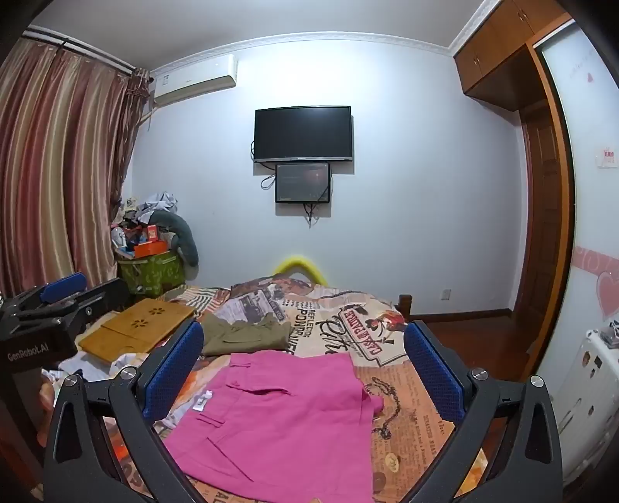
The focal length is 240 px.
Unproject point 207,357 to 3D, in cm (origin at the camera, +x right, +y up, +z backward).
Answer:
(-28.2, -29.8, -62.4)

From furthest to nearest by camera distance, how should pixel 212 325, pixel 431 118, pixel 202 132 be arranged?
pixel 202 132
pixel 431 118
pixel 212 325

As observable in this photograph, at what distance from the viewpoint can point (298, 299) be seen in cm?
96.7

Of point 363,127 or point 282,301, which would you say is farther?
point 363,127

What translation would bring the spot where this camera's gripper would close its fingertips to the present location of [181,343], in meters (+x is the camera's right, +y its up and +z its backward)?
(-0.054, -0.001, 0.039)

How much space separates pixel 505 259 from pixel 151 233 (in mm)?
3023

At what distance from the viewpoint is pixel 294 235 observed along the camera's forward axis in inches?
70.81

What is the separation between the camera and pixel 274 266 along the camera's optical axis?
1862 millimetres

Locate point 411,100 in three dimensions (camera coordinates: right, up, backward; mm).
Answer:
(871, 1258, -1476)

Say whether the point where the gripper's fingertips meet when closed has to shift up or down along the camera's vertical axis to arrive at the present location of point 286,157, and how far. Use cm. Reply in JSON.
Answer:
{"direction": "up", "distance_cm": 75.4}

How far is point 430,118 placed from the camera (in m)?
1.487

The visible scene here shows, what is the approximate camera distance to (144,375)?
6.6cm

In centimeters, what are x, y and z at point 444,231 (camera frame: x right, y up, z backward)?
(112.5, 20.4, -165.8)

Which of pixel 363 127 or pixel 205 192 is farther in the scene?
pixel 205 192

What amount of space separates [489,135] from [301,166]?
1.734m

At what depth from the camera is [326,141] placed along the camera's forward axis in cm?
156.9

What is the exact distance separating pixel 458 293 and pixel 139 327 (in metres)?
2.238

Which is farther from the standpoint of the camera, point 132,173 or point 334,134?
point 132,173

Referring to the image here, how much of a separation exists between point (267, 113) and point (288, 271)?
123.5 cm

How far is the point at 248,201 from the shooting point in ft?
5.868

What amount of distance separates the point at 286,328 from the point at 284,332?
0.057 m

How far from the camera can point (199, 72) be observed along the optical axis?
1457mm

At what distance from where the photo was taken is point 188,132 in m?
1.727

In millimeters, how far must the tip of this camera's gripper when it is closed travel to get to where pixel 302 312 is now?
787

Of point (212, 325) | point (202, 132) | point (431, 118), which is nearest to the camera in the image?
point (212, 325)

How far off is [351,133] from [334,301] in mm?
1243

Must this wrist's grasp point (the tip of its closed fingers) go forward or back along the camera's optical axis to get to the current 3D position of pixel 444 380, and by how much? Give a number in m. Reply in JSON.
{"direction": "back", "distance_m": 0.057}
